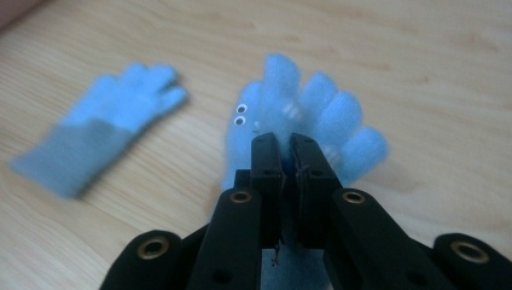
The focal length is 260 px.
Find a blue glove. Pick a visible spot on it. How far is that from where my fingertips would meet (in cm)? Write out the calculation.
Where the fingertips would meet: at (276, 160), depth ~ 11.2 cm
Blue glove: at (124, 100), depth ~ 21.0 cm
Forward = object depth - fingertip depth = 21.0 - 11.2 = 9.8 cm
Right of the fingertips ~ -11.4 cm
Down from the fingertips ~ -4.2 cm
Total distance = sqrt(forward**2 + right**2 + down**2) = sqrt(9.8**2 + (-11.4)**2 + (-4.2)**2) = 15.6 cm
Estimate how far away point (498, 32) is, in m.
0.242
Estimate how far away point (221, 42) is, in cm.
25.6
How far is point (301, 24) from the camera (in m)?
0.263
